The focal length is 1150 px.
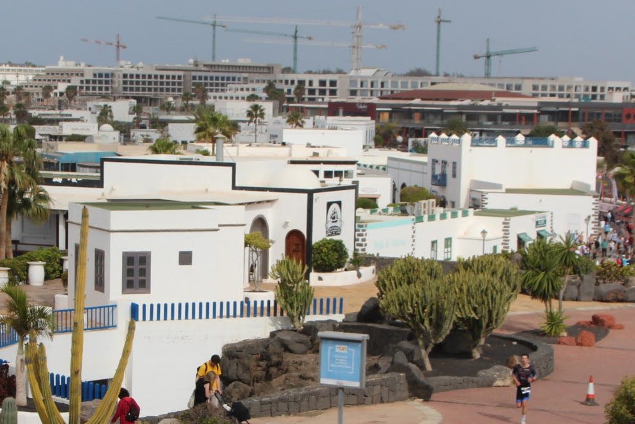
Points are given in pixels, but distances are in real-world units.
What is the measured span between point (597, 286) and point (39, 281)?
16.4 m

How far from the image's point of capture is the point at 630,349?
2565cm

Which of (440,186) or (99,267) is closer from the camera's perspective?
(99,267)

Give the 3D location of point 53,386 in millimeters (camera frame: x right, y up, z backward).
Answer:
(-5264, -3475, -22761)

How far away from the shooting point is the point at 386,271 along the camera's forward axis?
25269 mm

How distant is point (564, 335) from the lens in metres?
26.5

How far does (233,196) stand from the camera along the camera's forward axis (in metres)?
34.6

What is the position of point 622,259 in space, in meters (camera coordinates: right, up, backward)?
(11.18, -1.74, -42.49)

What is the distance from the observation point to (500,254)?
2783 cm

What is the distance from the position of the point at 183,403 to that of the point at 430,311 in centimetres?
640

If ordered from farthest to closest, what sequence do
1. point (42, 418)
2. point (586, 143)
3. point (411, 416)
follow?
point (586, 143) > point (411, 416) > point (42, 418)

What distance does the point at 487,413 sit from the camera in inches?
746

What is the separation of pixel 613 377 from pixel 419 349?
379 cm

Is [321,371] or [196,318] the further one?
[196,318]

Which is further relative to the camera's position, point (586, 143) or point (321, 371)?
point (586, 143)

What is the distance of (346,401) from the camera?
19448 millimetres

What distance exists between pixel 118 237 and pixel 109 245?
10.2 inches

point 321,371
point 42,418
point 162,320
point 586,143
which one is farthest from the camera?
point 586,143

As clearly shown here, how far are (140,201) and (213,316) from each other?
602cm

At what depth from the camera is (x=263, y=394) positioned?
21.3 m

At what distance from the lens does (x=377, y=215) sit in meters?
45.8

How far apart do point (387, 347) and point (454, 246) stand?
22254 mm

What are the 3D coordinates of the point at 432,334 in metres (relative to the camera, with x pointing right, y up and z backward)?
(2.28, -2.44, -22.91)
